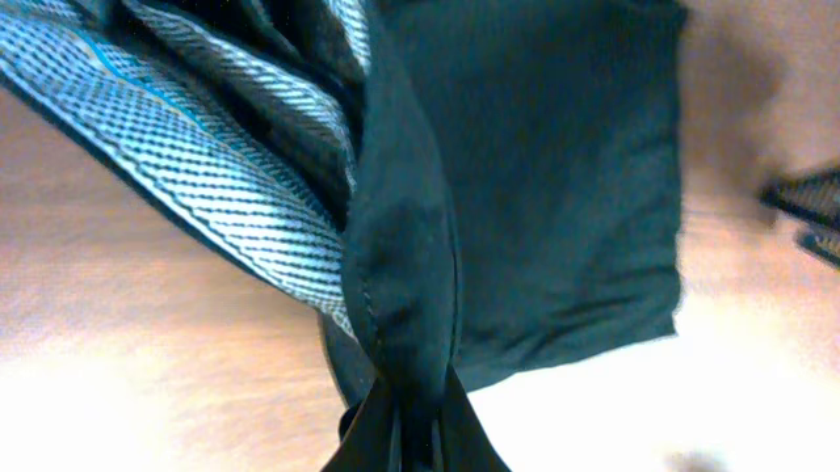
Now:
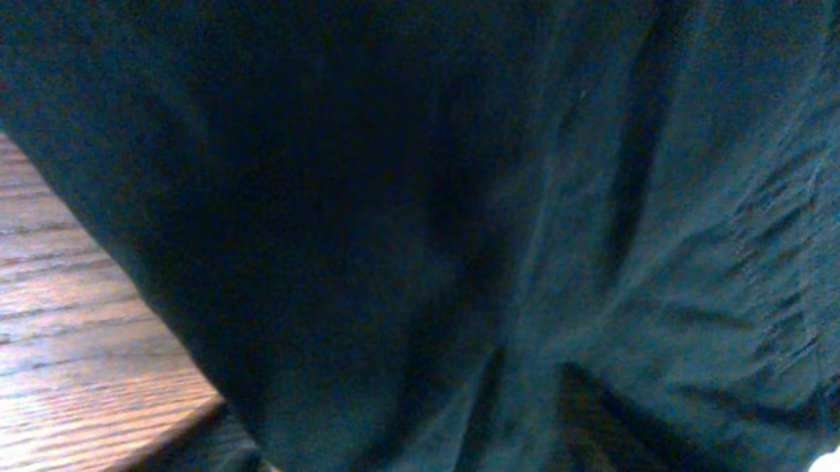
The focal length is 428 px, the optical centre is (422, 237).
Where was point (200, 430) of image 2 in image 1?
on the gripper
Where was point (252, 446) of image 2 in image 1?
on the gripper
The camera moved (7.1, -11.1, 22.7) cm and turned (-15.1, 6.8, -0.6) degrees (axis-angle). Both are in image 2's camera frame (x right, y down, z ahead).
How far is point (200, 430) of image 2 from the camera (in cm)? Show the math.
Match in image 1: it moves with the camera, so can't triangulate
Estimated depth ~ 6.5 cm
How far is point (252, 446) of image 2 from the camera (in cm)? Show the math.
Match in image 1: it moves with the camera, so can't triangulate
Estimated depth ~ 8.4 cm
